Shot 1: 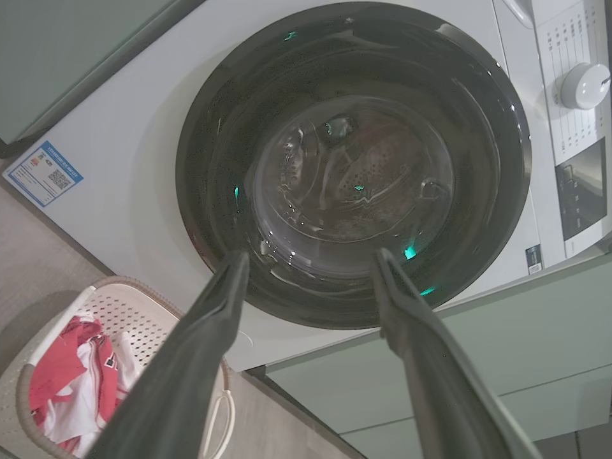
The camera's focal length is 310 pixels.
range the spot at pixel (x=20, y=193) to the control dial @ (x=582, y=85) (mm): 825
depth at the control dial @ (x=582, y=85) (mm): 352
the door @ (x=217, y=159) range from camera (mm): 415
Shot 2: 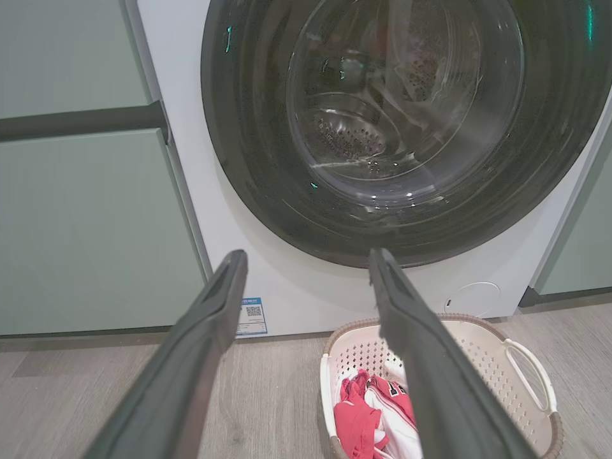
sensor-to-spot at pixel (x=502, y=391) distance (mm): 483
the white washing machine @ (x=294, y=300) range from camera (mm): 610
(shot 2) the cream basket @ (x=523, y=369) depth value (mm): 446
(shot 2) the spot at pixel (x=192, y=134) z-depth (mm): 412
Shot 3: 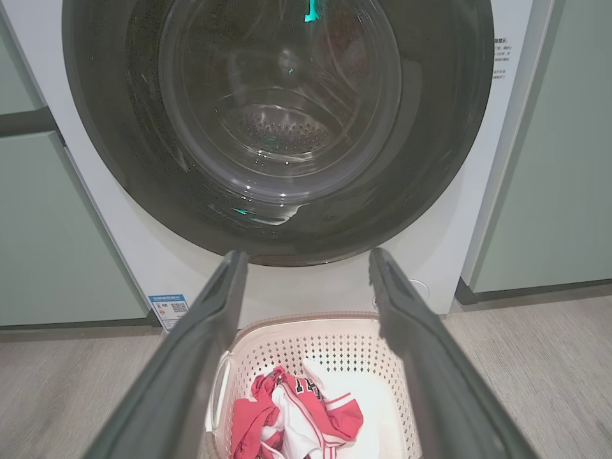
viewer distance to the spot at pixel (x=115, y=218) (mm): 500
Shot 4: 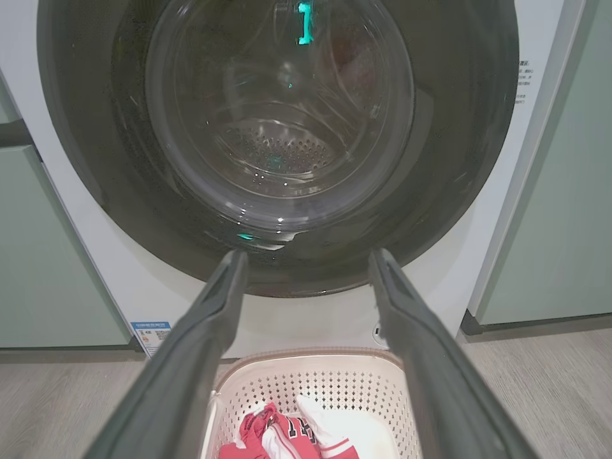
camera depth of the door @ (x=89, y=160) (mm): 356
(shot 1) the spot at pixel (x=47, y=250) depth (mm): 540
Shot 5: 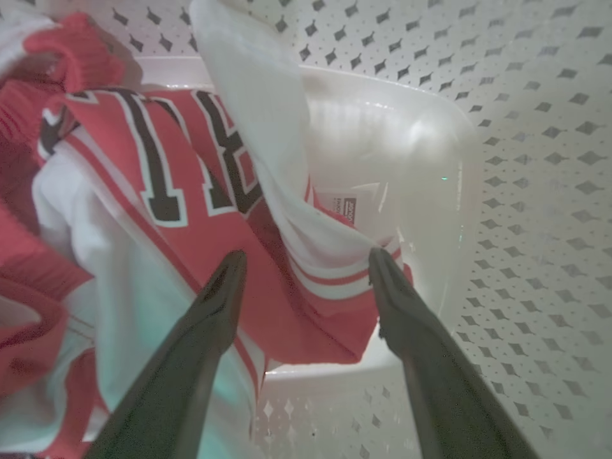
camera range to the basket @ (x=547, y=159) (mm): 124
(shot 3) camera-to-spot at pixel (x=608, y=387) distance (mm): 532
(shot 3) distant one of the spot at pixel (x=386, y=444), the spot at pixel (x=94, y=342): spot at pixel (x=94, y=342)
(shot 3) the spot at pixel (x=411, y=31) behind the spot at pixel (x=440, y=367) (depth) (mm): 260
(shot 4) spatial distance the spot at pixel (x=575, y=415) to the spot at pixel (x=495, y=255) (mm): 328
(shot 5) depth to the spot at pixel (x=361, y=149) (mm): 189
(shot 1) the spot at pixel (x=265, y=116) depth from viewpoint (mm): 398
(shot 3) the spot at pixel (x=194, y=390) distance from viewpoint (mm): 65
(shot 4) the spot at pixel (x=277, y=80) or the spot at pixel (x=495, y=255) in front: spot at pixel (x=277, y=80)
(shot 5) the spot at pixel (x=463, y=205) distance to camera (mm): 181
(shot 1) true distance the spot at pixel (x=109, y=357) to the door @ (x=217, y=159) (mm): 342
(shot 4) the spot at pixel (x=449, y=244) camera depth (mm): 468
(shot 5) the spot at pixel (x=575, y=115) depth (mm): 103
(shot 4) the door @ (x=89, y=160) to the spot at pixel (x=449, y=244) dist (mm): 484
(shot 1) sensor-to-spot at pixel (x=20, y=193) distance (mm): 510
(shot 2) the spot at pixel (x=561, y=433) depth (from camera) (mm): 361
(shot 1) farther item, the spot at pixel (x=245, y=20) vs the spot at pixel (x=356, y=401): spot at pixel (x=356, y=401)
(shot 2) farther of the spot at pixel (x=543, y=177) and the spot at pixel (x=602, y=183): spot at pixel (x=602, y=183)
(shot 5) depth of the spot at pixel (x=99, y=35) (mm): 117
